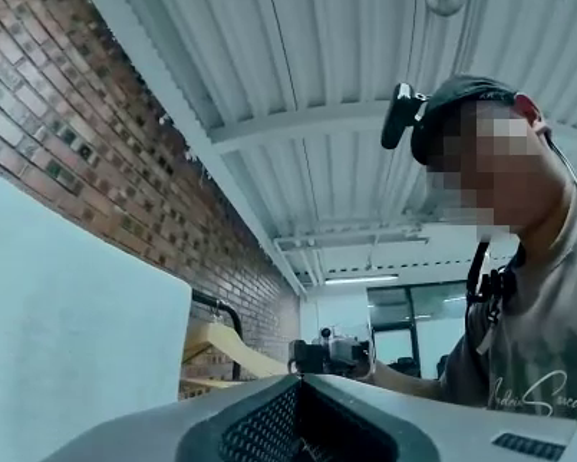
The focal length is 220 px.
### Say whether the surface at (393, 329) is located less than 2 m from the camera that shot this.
no

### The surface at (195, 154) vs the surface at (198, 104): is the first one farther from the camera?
no

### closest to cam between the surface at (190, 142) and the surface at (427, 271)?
the surface at (190, 142)

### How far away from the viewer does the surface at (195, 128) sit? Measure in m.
approximately 1.27 m

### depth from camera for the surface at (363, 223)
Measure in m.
approximately 2.74 m

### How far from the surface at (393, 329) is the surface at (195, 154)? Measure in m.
approximately 4.44 m

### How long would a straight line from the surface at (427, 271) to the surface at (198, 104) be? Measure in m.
approximately 4.73 m

